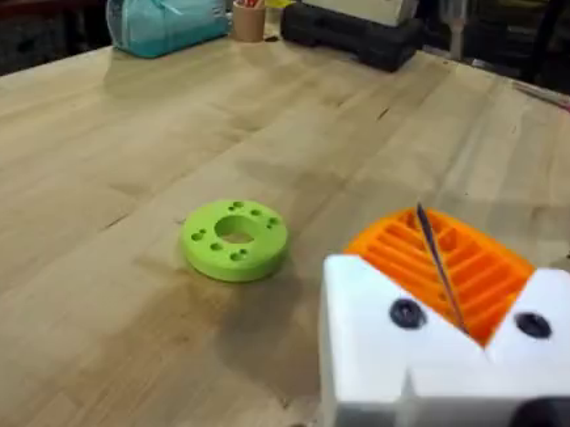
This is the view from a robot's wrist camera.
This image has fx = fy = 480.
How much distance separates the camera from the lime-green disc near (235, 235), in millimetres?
423 millimetres

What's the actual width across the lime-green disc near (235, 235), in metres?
0.086 metres

